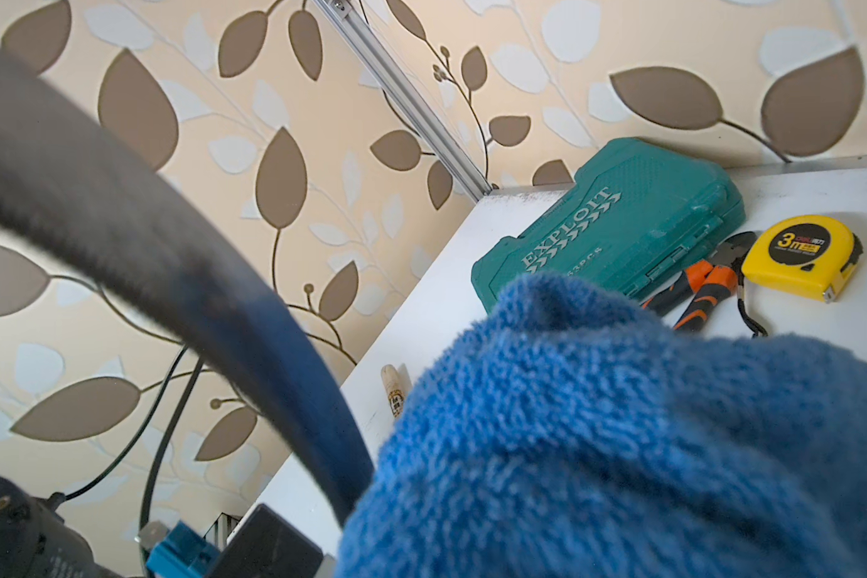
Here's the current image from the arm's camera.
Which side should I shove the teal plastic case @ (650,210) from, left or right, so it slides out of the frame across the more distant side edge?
Right.
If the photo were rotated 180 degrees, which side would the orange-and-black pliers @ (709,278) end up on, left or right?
Left.
